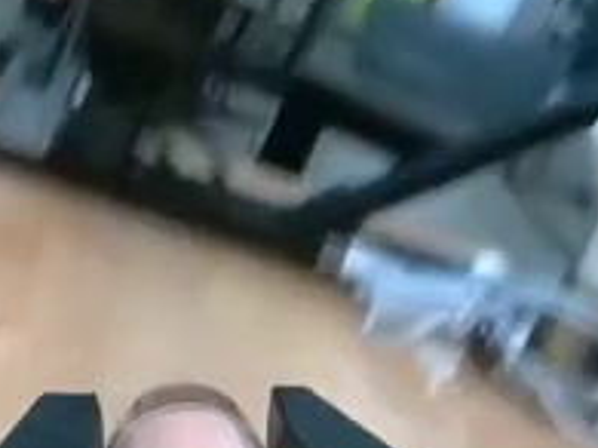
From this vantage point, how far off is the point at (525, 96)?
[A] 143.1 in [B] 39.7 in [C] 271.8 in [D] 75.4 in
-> B
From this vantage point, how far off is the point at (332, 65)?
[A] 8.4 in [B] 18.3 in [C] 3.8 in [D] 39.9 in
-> D
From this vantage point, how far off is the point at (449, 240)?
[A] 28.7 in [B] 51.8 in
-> A
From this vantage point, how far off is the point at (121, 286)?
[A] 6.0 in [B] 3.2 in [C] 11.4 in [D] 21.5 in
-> D
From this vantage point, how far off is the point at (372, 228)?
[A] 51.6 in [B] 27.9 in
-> B
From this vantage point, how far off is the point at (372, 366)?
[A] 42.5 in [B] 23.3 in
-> B
